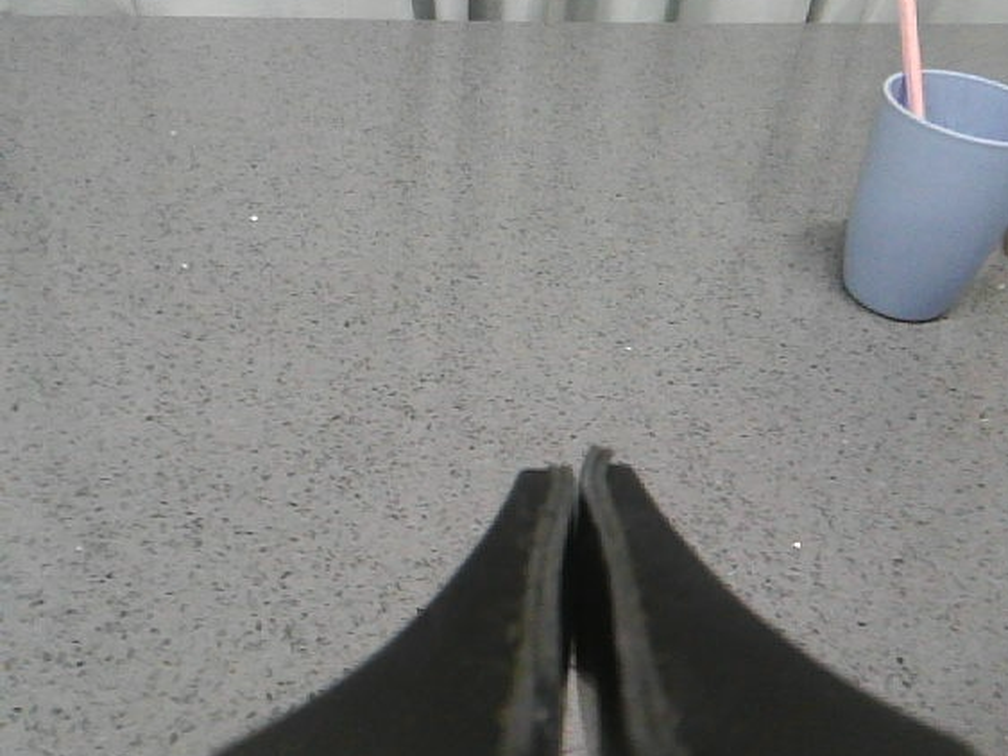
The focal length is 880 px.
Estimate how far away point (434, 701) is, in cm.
6.4
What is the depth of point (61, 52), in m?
0.566
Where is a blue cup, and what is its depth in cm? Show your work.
Pixel: (944, 180)
Endpoints: (916, 318), (981, 78)
Span in the image = √((981 − 916)² + (318 − 78)²) = 249 px
True span ≈ 11.8 cm
Depth = focal length × true span / span in the image = 880 × 11.8 / 249 = 41.7 cm
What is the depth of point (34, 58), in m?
0.555
